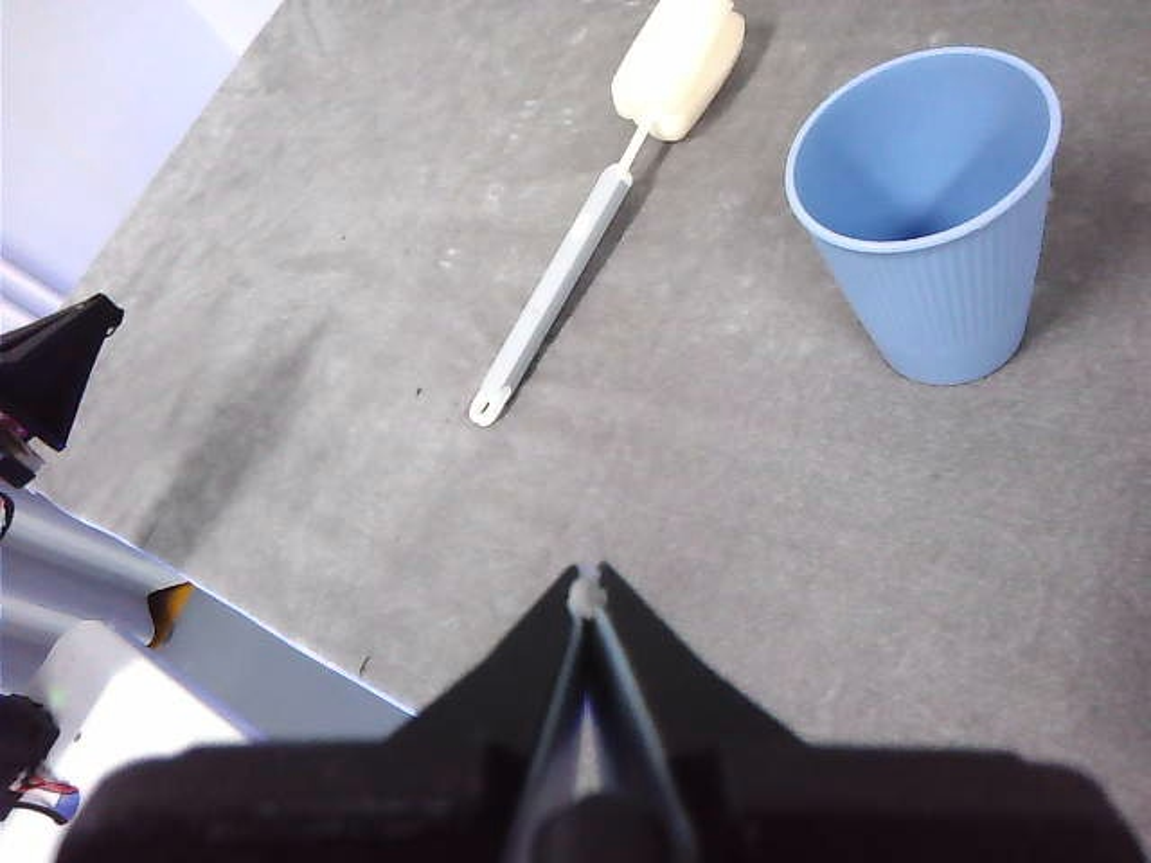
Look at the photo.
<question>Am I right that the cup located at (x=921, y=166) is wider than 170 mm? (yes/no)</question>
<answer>No.</answer>
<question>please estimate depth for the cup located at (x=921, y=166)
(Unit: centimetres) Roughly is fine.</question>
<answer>I'd estimate 31 cm.</answer>
